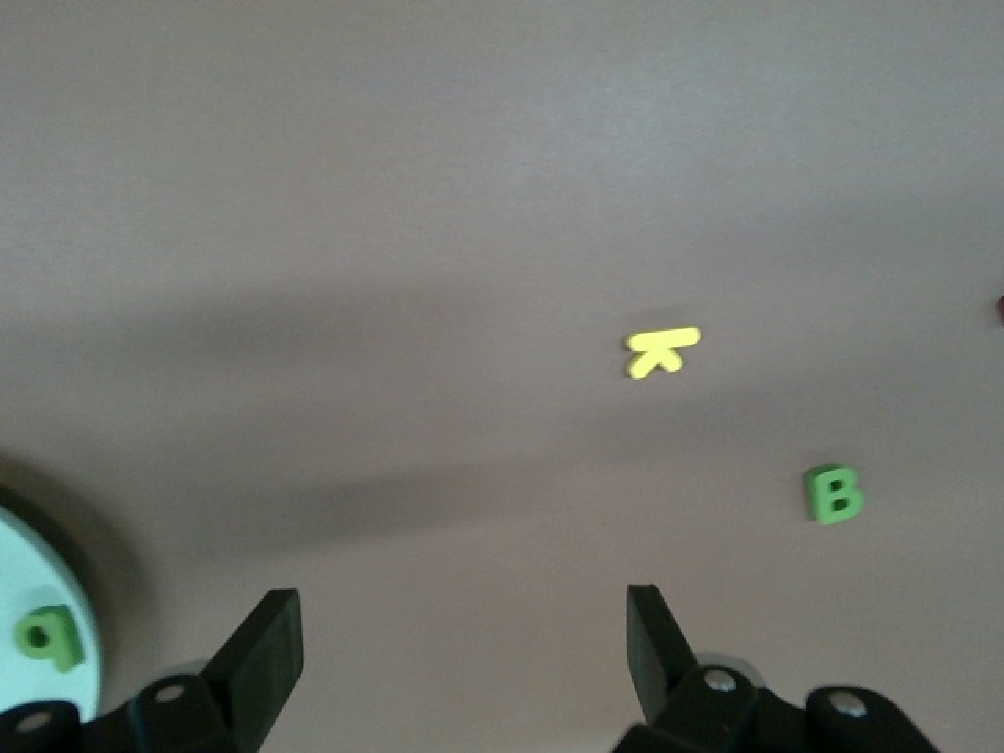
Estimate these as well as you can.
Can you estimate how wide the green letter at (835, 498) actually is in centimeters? 2.5
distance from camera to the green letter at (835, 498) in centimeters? 31.9
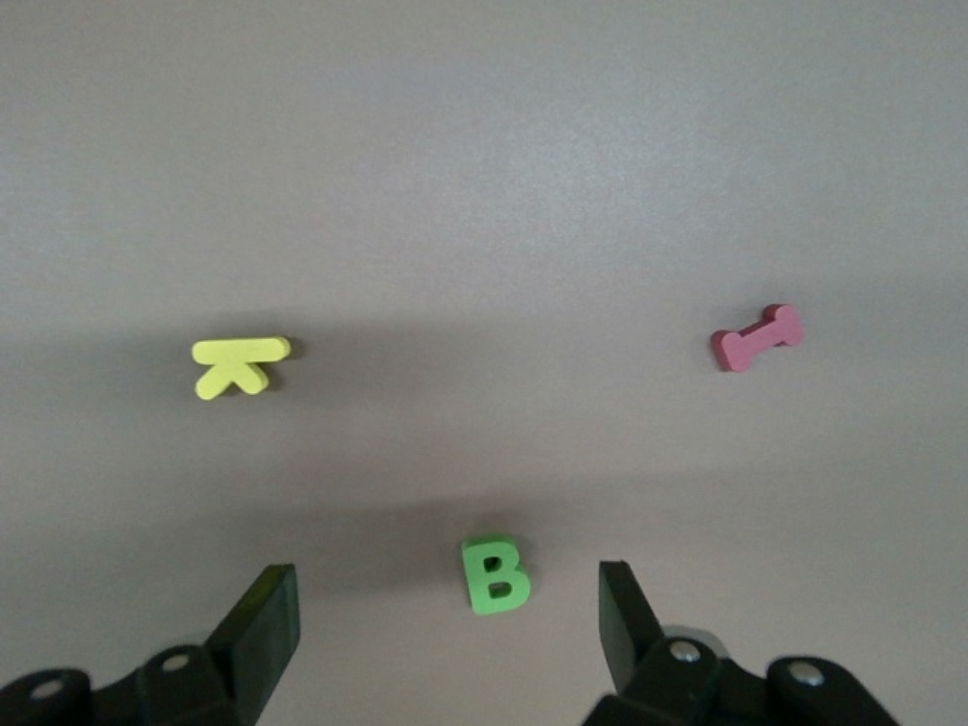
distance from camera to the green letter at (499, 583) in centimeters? 24.1
